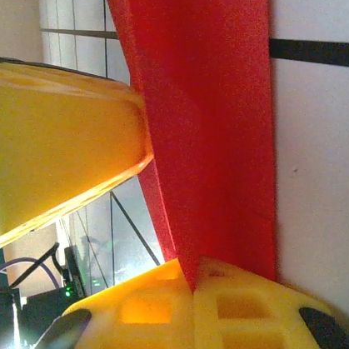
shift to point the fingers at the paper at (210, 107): 0 centimeters to the right, 5 centimeters up
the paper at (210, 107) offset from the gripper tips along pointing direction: 1 centimeter
